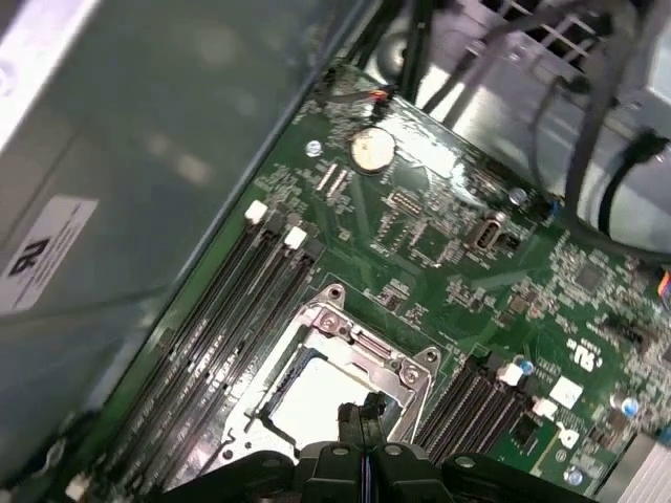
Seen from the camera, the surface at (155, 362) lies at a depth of 201 mm.
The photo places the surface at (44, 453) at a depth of 176 mm.
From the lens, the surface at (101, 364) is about 171 mm away.
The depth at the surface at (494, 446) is 201 mm.
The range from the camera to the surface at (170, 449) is 202 mm.
